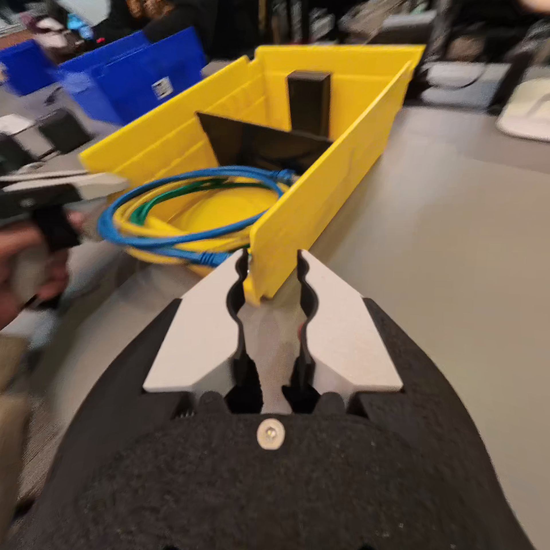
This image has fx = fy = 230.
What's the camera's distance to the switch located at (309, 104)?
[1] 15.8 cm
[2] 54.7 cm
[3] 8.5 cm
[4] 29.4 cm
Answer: [4]
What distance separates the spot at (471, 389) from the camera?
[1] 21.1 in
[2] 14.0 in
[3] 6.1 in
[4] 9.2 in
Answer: [3]
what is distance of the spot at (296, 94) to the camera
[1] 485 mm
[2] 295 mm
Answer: [2]
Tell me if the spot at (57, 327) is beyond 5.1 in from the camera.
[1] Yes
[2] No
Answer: [1]
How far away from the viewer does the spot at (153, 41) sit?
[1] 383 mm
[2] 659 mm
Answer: [2]
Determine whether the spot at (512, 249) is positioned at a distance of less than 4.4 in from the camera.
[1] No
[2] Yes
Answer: [1]
